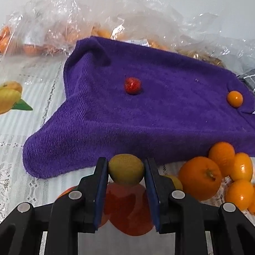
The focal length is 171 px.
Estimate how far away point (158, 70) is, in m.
0.310
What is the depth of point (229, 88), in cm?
32.9
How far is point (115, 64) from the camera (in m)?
0.285
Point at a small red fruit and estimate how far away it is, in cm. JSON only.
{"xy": [132, 85], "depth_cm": 22.0}
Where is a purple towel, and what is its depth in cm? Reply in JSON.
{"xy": [170, 115], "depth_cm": 21.7}
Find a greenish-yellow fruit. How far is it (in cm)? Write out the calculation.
Location: (126, 168)
Opposite edges: (126, 153), (126, 184)
Size in the image = 184 - 153 = 31 px
True size: about 2.1 cm
Distance = focal length * true size / size in the image = 171 * 2.1 / 31 = 11.6 cm
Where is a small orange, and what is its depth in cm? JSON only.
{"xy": [235, 99], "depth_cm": 27.3}
